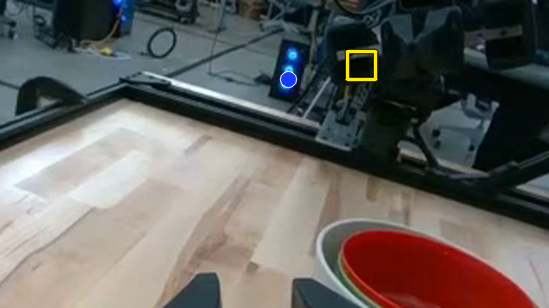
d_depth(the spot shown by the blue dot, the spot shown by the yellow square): 2.90 meters
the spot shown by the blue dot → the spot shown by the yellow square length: 2.92 meters
